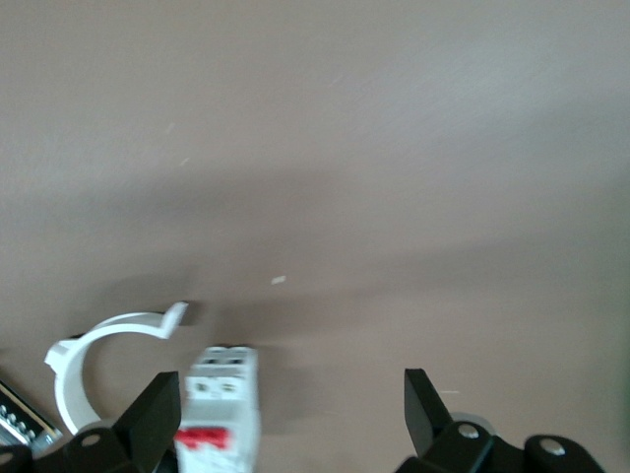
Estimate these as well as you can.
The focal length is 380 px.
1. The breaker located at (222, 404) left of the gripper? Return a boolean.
true
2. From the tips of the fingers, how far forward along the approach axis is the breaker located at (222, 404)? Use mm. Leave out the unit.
73
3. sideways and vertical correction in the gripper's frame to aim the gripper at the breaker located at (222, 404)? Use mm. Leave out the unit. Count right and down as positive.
[-49, 55]
